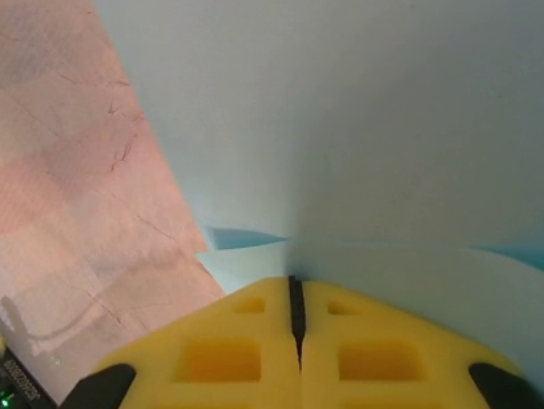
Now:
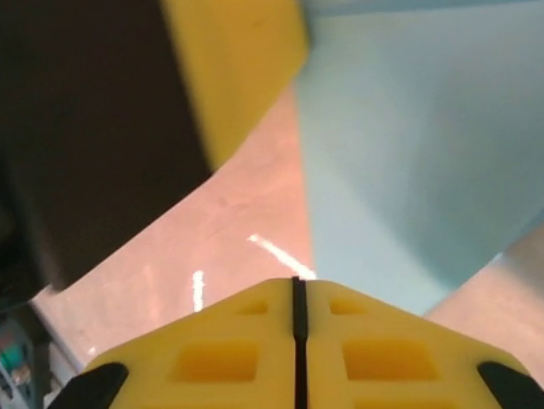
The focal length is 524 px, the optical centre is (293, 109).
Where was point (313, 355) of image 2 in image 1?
on the gripper
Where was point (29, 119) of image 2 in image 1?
out of view
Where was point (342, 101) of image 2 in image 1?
hidden
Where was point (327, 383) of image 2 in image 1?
on the gripper
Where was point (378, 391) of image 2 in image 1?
on the gripper
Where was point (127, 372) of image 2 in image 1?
on the gripper
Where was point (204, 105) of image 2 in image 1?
out of view
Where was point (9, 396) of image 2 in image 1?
out of view
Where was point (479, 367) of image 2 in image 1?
on the gripper
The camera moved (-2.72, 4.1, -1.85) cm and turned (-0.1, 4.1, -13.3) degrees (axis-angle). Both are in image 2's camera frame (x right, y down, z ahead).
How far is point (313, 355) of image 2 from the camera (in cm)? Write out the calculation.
Match in image 1: it moves with the camera, so can't triangulate
Estimated depth: about 6.4 cm
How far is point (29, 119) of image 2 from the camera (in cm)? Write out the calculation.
Match in image 1: out of view, so can't triangulate
Estimated depth: about 8.0 cm
